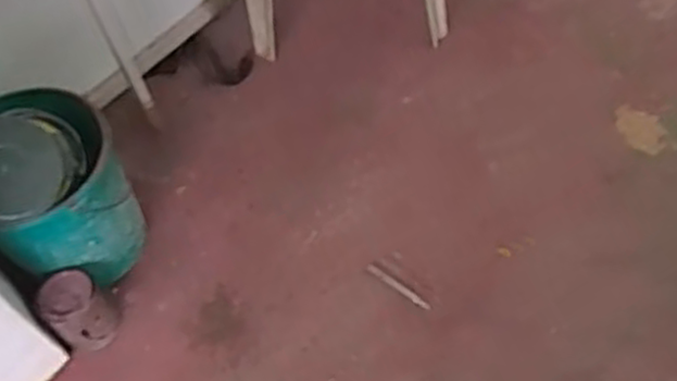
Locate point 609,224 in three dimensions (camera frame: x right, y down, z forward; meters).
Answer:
(0.542, 0.068, 1.531)

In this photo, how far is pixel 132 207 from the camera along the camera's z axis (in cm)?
153.3

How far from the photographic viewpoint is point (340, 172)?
5.479ft

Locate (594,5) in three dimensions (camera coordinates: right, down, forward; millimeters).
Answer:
(628, -450, 1900)

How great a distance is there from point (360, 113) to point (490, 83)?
0.998ft

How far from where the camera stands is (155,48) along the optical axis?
1.900 metres

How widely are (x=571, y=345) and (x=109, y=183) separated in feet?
2.865

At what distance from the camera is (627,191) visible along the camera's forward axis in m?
1.575

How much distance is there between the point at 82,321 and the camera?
1437 mm

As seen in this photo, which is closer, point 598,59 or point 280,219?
point 280,219

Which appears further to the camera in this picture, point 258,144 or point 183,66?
point 183,66

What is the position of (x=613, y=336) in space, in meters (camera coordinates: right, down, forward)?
(0.505, 0.268, 1.392)

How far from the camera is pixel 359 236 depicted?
1.563 meters

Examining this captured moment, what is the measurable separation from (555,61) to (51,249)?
115.7cm

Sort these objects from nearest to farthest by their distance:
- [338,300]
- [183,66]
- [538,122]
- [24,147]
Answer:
[24,147] < [338,300] < [538,122] < [183,66]

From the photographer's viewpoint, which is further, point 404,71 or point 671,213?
point 404,71

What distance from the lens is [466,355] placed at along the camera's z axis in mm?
1410

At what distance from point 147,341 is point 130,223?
0.229 meters

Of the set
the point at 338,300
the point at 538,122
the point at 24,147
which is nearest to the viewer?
the point at 24,147

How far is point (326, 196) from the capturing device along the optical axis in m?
1.639

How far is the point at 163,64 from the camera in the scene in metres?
1.908

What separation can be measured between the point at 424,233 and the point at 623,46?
2.328ft

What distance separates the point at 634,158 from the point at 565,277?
333 millimetres
